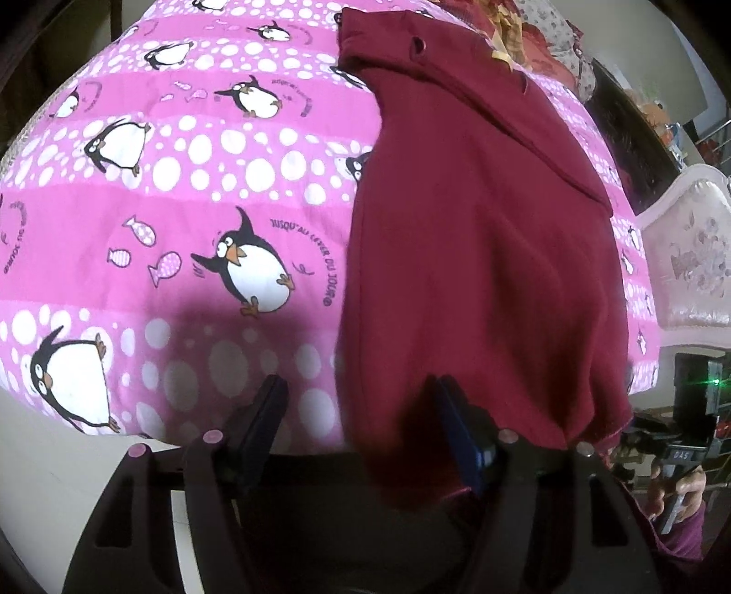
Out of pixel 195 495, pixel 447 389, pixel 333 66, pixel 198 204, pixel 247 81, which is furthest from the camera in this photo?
pixel 333 66

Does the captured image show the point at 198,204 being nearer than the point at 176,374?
No

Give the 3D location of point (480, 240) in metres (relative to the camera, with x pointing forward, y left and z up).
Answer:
(0.157, -0.073, 0.040)

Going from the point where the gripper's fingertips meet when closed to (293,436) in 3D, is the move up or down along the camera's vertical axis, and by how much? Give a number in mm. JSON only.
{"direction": "down", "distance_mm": 26}

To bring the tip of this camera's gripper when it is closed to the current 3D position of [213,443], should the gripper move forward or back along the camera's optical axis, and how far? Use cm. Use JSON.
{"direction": "back", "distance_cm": 6.4}

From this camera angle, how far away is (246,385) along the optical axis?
0.385ft

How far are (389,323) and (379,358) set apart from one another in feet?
0.056

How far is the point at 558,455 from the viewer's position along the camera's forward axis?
0.064m

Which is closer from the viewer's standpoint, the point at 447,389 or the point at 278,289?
the point at 447,389

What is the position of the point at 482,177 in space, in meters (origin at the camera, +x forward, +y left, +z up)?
(0.190, -0.096, 0.102)

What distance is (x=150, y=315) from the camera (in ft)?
0.345

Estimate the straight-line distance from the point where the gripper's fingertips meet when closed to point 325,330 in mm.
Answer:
29

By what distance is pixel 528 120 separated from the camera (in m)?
0.255

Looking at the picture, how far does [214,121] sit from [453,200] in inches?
6.71

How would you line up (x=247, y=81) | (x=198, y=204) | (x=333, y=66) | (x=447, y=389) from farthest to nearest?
(x=333, y=66)
(x=247, y=81)
(x=198, y=204)
(x=447, y=389)

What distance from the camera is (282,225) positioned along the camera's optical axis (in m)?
0.142

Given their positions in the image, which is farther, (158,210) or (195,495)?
(158,210)

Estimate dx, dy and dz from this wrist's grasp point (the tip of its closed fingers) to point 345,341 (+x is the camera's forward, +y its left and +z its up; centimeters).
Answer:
(0.6, 0.7, 1.7)

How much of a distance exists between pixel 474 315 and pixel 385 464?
9.1 cm

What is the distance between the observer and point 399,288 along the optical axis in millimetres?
138

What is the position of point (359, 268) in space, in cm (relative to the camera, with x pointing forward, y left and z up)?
(14.1, 0.1, 1.9)

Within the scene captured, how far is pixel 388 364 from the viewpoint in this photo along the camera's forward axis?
0.412 feet

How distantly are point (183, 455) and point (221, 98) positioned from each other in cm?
21.9

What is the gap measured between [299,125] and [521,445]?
210 mm

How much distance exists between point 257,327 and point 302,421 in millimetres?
49

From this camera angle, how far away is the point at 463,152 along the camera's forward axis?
0.623ft

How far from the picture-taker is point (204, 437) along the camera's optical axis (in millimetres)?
69
